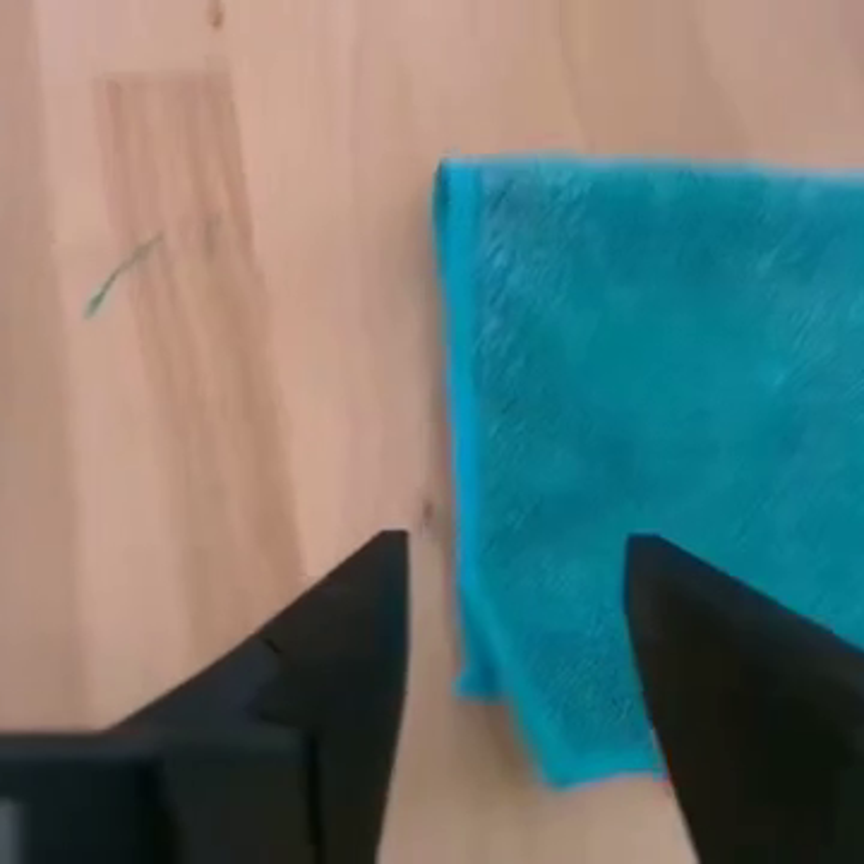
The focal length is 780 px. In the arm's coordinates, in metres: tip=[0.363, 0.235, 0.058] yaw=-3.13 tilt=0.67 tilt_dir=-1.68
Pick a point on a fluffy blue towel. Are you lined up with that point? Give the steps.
Fluffy blue towel: pixel (858, 380)
Going straight down, the gripper lands at: (483, 603)
Error right in the picture ≈ 0.098 m
Error up in the picture ≈ 0.058 m
Picture right, in the arm's axes = (cos(yaw), sin(yaw)) = (cos(-3.13), sin(-3.13)) = (-1.000, -0.012)
Picture up, in the arm's axes = (-sin(yaw), cos(yaw)) = (0.012, -1.000)
Move = error right · picture right + error up · picture up = 0.098 · (-1.000, -0.012) + 0.058 · (0.012, -1.000) = (-0.097, -0.059) m
Target = tip + move = (0.363, 0.235) + (-0.097, -0.059) = (0.266, 0.176) m
Length of the move = √((-0.097)² + (-0.059)²) = 0.114 m
Lined up (within 0.02 m)? 0.114 ≥ 0.02, so no
